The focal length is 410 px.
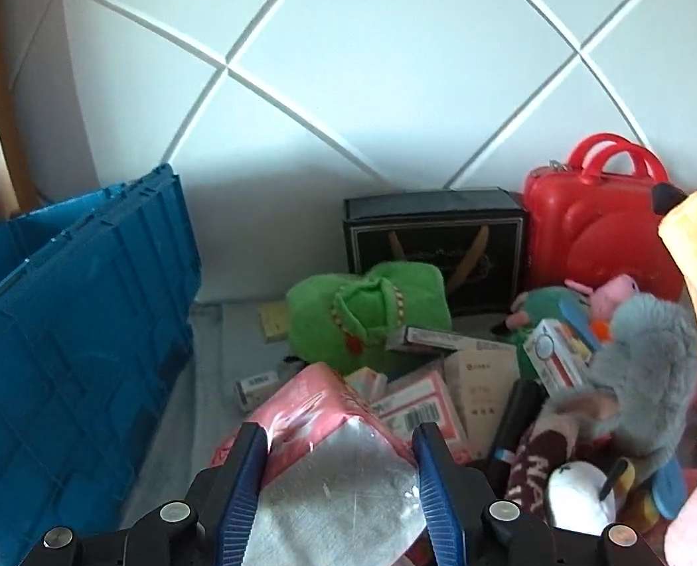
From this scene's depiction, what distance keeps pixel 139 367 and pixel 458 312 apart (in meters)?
0.47

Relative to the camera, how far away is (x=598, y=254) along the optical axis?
0.52 metres

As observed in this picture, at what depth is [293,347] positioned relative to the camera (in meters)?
0.52

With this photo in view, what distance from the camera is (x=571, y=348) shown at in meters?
0.35

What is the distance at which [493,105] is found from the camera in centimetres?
61.8

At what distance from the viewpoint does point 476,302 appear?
0.64 meters

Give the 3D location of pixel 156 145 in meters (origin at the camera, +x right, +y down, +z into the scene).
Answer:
(-0.340, -0.254, 0.651)

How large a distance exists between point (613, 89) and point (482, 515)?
2.630ft

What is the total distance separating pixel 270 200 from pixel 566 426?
0.59 m

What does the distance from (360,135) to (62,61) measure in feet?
1.95

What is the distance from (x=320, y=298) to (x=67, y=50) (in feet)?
2.22

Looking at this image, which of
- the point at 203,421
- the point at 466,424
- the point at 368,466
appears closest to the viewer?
the point at 368,466

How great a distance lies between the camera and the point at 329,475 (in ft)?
0.33

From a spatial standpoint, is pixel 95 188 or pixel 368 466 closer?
pixel 368 466

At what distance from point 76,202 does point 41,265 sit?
1.159ft

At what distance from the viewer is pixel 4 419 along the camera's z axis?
0.661 feet

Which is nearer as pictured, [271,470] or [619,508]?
[271,470]

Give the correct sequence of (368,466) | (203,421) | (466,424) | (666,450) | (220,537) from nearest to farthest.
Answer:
(220,537) < (368,466) < (666,450) < (466,424) < (203,421)

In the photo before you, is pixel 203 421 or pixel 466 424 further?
pixel 203 421

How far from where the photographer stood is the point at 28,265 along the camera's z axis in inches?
10.64

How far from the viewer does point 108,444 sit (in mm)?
318

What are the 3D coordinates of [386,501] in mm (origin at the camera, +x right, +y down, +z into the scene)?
(11, 62, 104)

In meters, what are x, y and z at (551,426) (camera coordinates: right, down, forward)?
(0.158, 0.107, 0.274)
